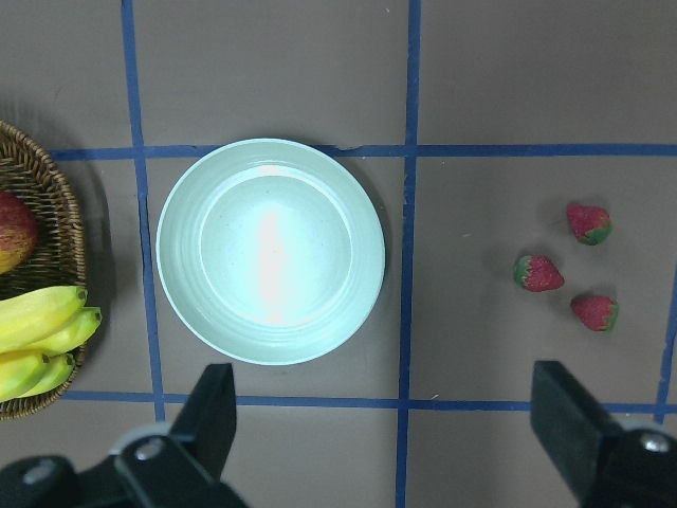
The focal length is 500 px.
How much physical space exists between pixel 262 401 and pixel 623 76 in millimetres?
424

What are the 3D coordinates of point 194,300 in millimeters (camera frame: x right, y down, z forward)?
(-136, 42, 441)

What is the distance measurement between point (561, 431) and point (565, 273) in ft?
1.115

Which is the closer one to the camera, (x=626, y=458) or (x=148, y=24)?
(x=626, y=458)

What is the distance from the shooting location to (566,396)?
12.2cm

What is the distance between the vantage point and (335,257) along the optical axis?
0.435m

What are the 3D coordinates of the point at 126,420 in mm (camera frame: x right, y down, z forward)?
(-217, 166, 487)

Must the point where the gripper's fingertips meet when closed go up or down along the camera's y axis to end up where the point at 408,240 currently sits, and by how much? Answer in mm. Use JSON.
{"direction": "up", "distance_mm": 49}

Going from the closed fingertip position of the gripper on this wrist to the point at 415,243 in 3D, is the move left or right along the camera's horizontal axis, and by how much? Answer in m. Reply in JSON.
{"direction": "right", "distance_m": 0.048}

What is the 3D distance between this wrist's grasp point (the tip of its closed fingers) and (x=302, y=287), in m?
0.288

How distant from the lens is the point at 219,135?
1.396 ft

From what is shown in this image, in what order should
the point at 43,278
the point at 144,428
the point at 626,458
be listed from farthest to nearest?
the point at 144,428 > the point at 43,278 > the point at 626,458

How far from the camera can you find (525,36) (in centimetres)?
39.7

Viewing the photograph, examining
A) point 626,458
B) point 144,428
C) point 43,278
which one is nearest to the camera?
point 626,458

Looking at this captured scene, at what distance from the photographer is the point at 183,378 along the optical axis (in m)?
0.474

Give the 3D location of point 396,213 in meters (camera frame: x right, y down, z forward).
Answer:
(0.043, -0.034, 0.430)

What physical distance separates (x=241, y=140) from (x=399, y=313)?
0.207 meters

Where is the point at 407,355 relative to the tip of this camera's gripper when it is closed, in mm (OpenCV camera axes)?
(45, 56, 297)

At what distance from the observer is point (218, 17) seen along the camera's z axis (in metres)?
0.406

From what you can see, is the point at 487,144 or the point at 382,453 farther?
the point at 382,453

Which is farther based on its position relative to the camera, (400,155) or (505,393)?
(505,393)

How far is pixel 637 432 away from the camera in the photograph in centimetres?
10.7

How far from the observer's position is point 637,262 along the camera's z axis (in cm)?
42.9

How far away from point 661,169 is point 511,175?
0.407 ft

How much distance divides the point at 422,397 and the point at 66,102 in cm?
41.3

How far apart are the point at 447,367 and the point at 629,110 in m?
0.267

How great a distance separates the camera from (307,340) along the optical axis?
1.456 ft
